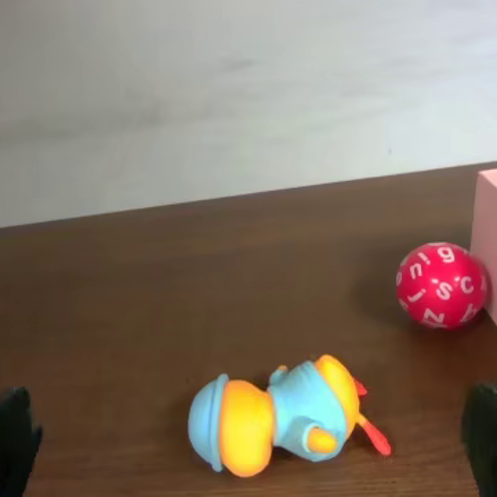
**Which is safer from a crop that removes the top part of the photo, the red numbered ball or the duck toy?**
the duck toy

**To hold on to the red numbered ball with a single half-width crop, which side should I cut away, left or right?**
left

**In the camera view, which side of the red numbered ball, left or right, faces away from the gripper?**
right

